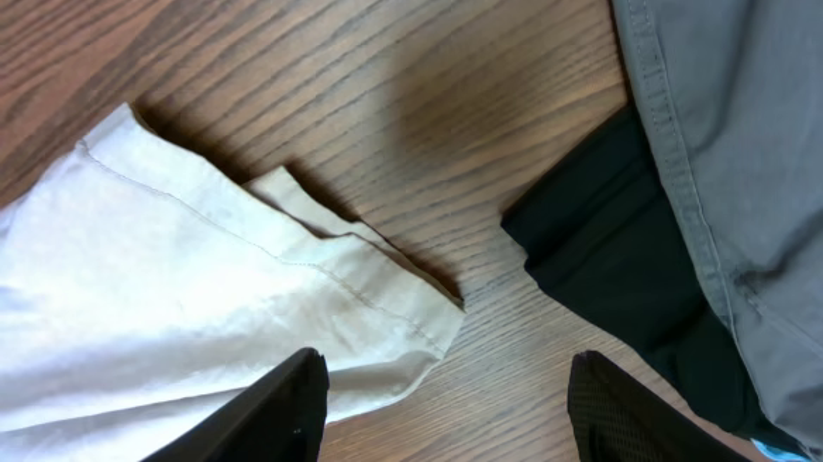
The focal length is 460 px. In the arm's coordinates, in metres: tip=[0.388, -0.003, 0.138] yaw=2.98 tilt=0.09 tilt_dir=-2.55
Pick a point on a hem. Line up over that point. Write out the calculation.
Hem: at (282, 230)
Going straight down, the gripper lands at: (430, 171)
Offset right in the picture ≈ -0.078 m
Offset up in the picture ≈ -0.031 m
Picture right, in the arm's axes = (cos(yaw), sin(yaw)) = (cos(2.98), sin(2.98)) = (-0.987, 0.161)
Picture up, in the arm's axes = (-sin(yaw), cos(yaw)) = (-0.161, -0.987)
Move = offset right · picture right + offset up · picture up = -0.078 · (-0.987, 0.161) + (-0.031) · (-0.161, -0.987) = (0.082, 0.018) m
Target = tip + move = (0.388, -0.003) + (0.082, 0.018) = (0.470, 0.015) m
Length of the move = √(0.082² + 0.018²) = 0.084 m
Lined up before moving (within 0.02 m)? 0.084 ≥ 0.02, so no
